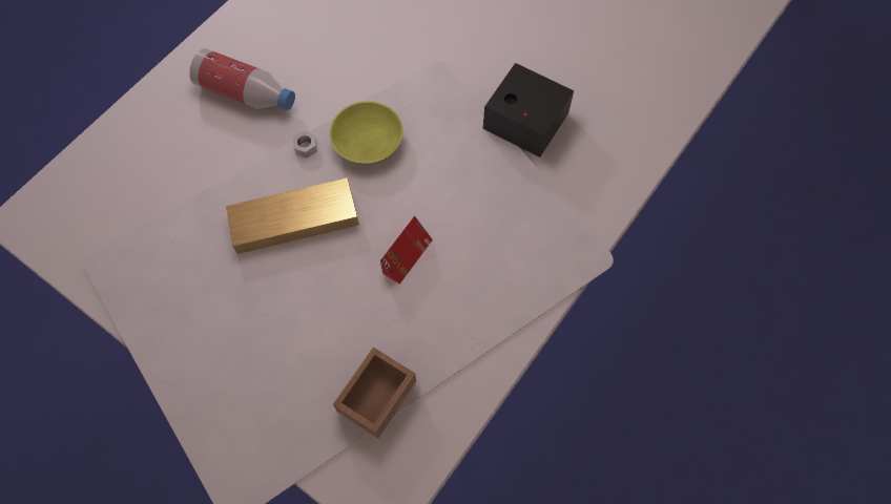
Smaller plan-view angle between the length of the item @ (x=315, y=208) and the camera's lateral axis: 15 degrees
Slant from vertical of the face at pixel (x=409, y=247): 34 degrees
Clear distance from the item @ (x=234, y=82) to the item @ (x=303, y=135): 1.8 inches
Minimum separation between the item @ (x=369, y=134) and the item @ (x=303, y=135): 1.0 inches
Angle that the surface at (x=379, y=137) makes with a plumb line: 89 degrees
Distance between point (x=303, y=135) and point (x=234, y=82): 5.1 inches
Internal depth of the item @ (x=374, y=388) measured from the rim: 1.2 inches
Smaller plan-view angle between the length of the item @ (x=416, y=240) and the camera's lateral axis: 56 degrees
